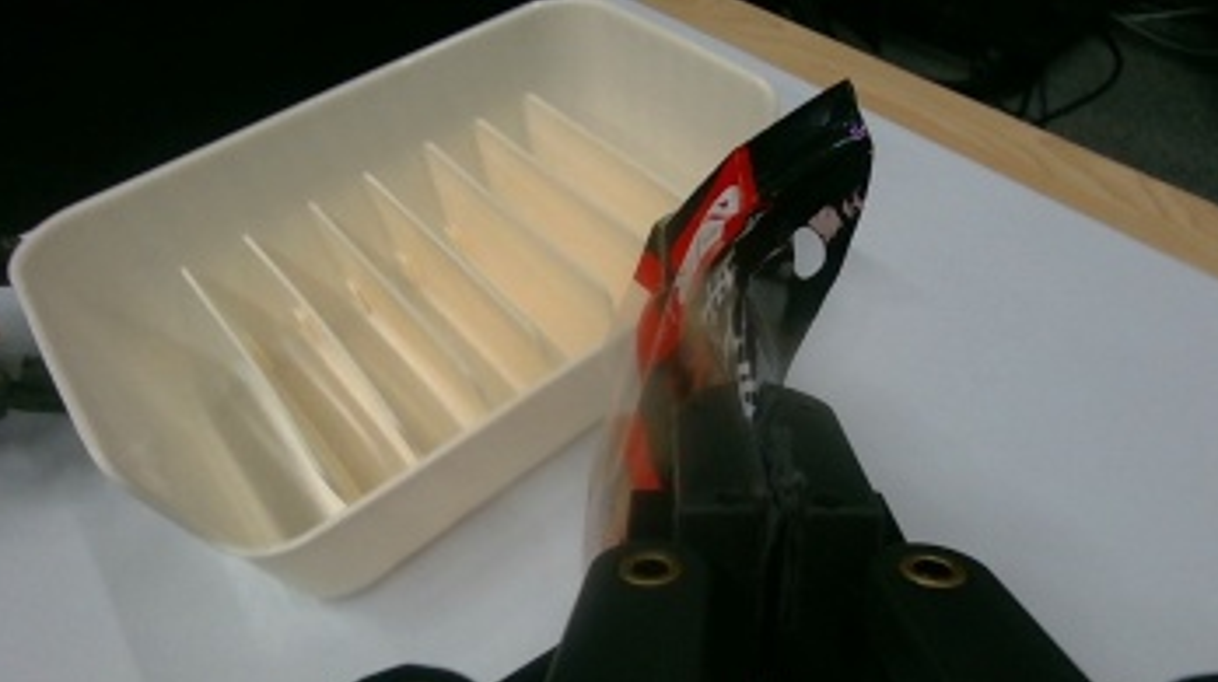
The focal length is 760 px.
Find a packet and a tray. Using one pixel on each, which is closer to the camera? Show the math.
Packet: pixel (754, 243), depth ~ 11.4 cm
Tray: pixel (369, 557), depth ~ 24.4 cm
Compare the depths: 11.4 < 24.4
Answer: packet
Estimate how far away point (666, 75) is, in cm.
30.5
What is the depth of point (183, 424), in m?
0.291
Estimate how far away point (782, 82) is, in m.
0.438
